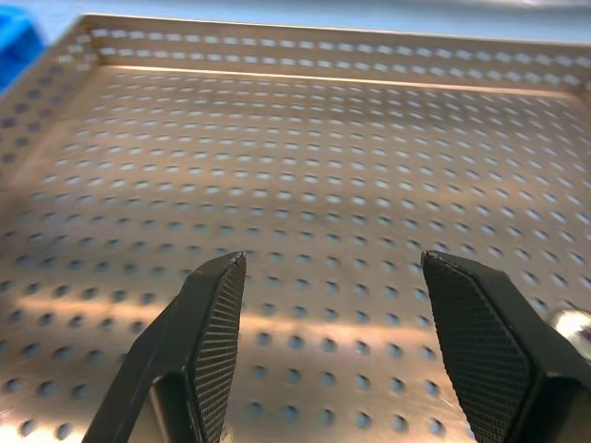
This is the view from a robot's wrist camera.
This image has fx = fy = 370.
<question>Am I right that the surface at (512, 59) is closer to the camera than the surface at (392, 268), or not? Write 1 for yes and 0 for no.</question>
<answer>0</answer>
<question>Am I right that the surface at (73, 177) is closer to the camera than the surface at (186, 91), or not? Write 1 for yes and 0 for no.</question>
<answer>1</answer>
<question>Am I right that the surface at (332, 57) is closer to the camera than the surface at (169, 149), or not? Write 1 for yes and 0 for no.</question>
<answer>0</answer>
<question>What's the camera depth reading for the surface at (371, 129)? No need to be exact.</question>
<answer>311 mm from the camera.</answer>
